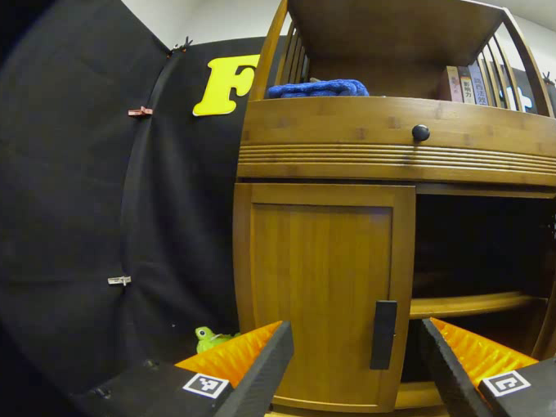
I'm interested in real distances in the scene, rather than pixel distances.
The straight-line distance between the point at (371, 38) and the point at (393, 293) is 0.815m.
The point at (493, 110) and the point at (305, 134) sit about 0.327m from each other.
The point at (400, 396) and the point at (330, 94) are 0.758m apart.
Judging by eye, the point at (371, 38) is 0.621m from the camera.
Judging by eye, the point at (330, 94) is 0.437m from the camera.
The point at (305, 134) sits 0.398m from the camera.
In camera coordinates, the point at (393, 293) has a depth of 0.352m.
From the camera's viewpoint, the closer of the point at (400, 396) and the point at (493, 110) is the point at (493, 110).
